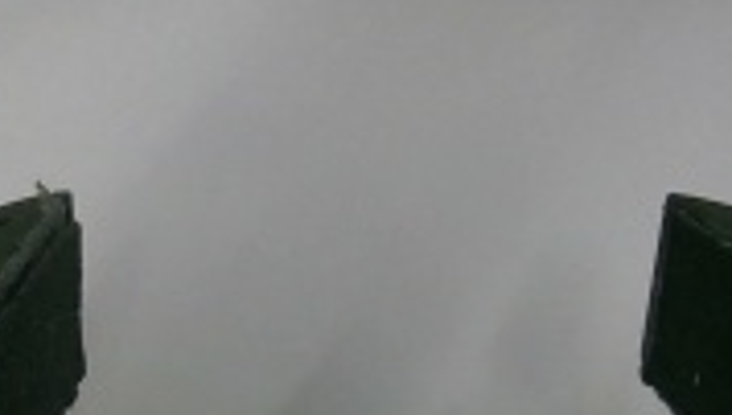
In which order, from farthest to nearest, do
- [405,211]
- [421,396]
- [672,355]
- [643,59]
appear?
[643,59] > [405,211] > [421,396] > [672,355]

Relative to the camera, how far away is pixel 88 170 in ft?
0.536

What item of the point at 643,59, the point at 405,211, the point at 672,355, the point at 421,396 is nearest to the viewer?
the point at 672,355

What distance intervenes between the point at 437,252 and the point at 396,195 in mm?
14

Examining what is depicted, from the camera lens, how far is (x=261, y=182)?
0.533ft

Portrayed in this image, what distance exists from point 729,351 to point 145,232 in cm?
9.9

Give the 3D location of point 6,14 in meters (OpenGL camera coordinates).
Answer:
(-0.080, 0.043, -0.190)

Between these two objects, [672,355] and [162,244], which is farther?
[162,244]

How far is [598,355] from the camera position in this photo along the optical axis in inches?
5.62

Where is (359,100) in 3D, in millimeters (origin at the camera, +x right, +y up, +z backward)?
(-2, 21, -176)

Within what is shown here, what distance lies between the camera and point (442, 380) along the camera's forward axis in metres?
0.139

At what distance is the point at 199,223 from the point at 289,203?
17 millimetres

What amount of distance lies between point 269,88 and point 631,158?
7.0 centimetres

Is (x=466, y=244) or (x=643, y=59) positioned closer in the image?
(x=466, y=244)

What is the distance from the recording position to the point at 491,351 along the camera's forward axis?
143 millimetres

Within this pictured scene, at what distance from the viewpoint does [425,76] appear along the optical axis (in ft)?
0.593

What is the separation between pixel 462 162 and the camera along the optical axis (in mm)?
167

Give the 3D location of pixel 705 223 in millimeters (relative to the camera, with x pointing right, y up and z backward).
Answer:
(34, -2, -95)

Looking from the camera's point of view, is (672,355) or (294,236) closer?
(672,355)

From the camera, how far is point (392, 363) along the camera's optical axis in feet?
0.462

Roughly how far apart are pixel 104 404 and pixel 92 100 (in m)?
0.067

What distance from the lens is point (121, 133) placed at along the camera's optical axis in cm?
16.9

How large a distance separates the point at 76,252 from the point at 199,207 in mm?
67
